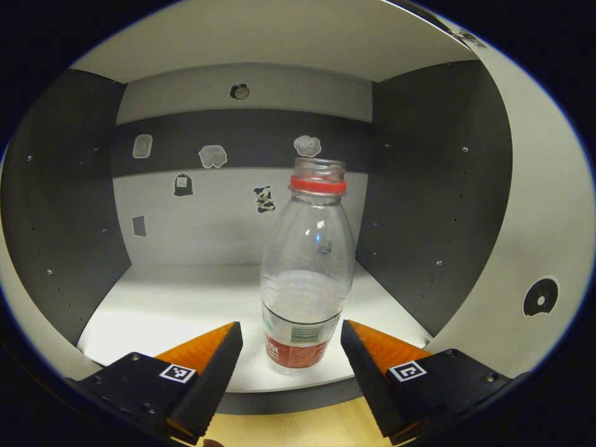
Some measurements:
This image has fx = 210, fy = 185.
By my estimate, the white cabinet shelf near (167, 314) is 219 millimetres from the camera.
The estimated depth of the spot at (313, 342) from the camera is 117 millimetres.
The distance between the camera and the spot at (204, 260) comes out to 353 millimetres.
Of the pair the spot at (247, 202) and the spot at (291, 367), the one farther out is the spot at (247, 202).
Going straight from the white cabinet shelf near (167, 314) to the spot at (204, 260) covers 151 millimetres.
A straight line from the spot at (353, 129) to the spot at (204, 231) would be 345 millimetres long.
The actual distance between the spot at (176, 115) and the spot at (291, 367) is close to 422 millimetres.
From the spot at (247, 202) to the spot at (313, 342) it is 272 millimetres.
